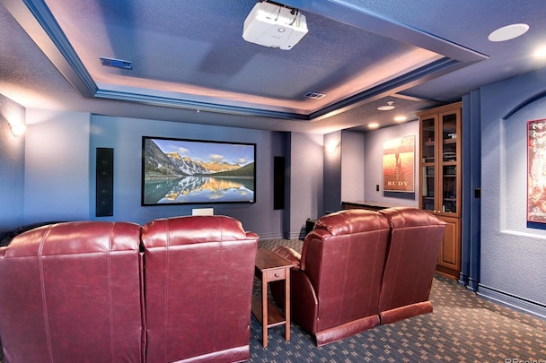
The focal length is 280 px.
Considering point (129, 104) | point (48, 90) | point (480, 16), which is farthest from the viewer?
point (129, 104)

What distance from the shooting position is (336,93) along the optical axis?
4068 millimetres

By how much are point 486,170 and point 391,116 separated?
1749 mm

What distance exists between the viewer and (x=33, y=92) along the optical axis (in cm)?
342

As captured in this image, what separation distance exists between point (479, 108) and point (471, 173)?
0.77 metres

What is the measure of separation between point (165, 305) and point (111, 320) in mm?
287

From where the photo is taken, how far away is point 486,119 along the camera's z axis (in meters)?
3.11

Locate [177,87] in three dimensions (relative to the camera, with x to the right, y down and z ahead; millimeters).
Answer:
(-1337, -1321, 3879)

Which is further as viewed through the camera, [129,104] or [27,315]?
[129,104]

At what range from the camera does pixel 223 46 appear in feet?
8.75

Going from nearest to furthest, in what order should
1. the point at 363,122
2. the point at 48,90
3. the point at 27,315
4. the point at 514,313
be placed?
the point at 27,315 < the point at 514,313 < the point at 48,90 < the point at 363,122

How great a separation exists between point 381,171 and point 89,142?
5233 mm

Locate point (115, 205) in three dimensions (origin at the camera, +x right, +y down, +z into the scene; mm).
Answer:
(-2705, 414, 4793)

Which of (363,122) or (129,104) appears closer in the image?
(129,104)

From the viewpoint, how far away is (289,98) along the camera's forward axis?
4355mm

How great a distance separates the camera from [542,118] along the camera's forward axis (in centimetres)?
272

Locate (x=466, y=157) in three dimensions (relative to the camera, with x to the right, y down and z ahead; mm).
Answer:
(2409, -303, 3424)

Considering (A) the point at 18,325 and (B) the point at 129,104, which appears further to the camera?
(B) the point at 129,104

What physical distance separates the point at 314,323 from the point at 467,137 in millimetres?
2956

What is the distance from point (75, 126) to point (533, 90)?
5930 millimetres

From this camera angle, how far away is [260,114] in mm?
4511

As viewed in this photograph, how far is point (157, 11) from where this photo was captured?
2089 millimetres

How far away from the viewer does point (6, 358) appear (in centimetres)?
151
